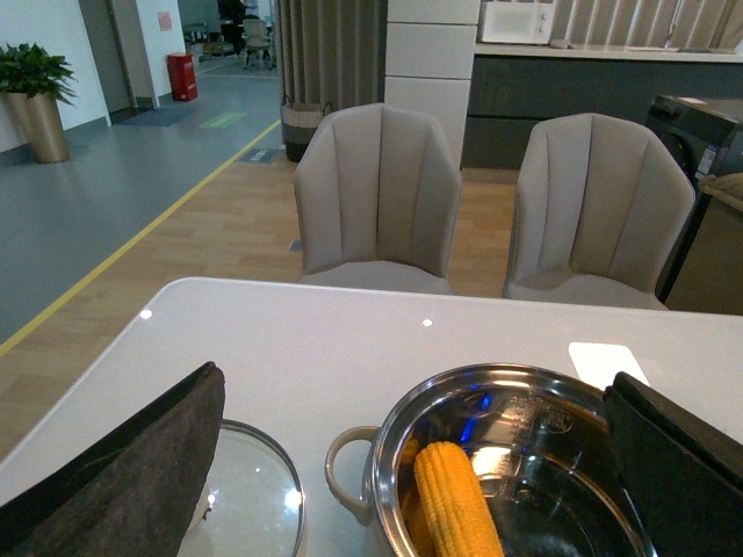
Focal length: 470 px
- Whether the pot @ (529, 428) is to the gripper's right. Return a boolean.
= True
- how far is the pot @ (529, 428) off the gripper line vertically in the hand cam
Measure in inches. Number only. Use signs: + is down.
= 9.9
